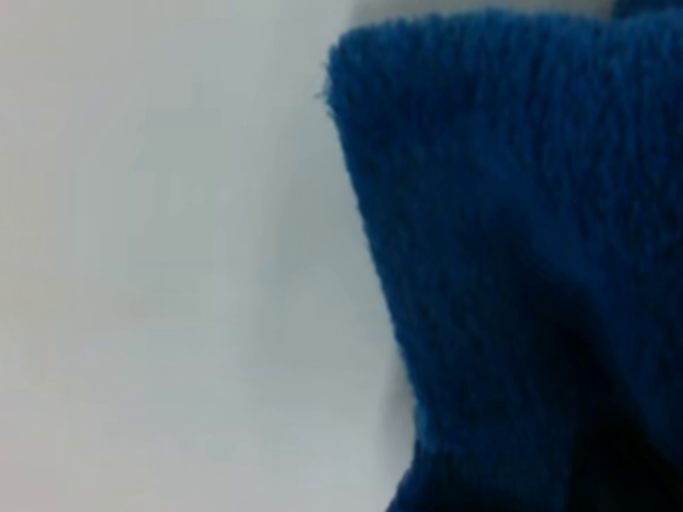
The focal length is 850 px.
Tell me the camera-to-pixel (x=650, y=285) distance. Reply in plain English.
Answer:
The camera is 0.122 m from pixel (x=650, y=285).
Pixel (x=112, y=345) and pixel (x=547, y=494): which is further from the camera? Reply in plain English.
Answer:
My answer is pixel (x=112, y=345).
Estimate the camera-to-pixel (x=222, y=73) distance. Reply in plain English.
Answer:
The camera is 0.139 m from pixel (x=222, y=73).
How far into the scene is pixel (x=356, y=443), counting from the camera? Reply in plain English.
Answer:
Somewhere near 0.161 m.
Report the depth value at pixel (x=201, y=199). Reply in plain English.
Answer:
Roughly 0.147 m from the viewpoint.
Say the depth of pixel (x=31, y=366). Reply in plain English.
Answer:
0.161 m.
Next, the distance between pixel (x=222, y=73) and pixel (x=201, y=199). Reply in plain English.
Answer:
Roughly 0.022 m in a straight line.
